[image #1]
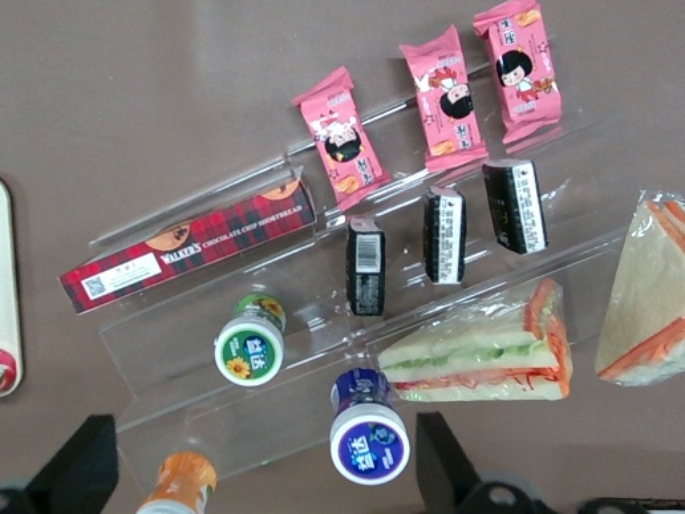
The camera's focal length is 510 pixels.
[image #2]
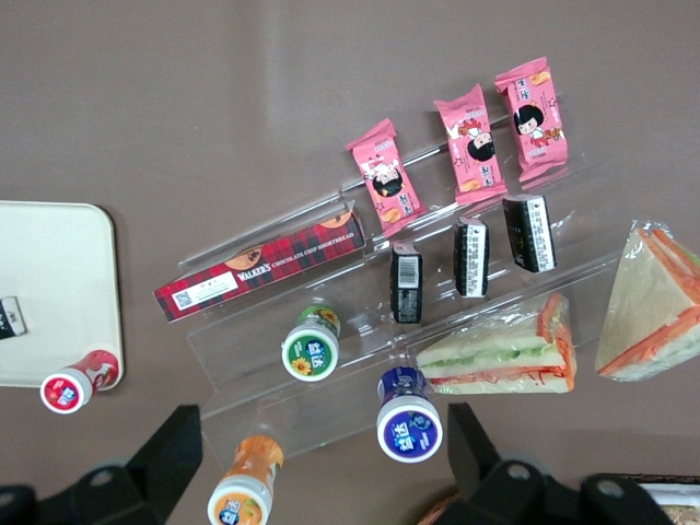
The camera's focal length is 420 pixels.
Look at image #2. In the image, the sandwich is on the right.
